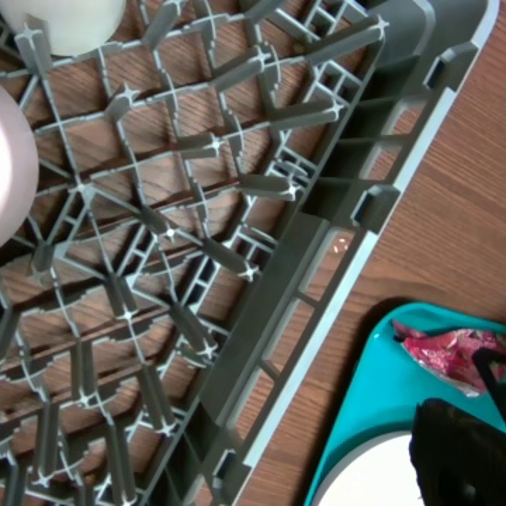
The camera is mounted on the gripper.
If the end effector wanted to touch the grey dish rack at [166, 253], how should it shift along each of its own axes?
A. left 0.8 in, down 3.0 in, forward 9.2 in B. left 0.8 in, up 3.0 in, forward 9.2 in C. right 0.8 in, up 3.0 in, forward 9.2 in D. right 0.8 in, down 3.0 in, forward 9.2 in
A.
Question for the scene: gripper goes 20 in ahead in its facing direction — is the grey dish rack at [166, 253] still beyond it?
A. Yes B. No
B.
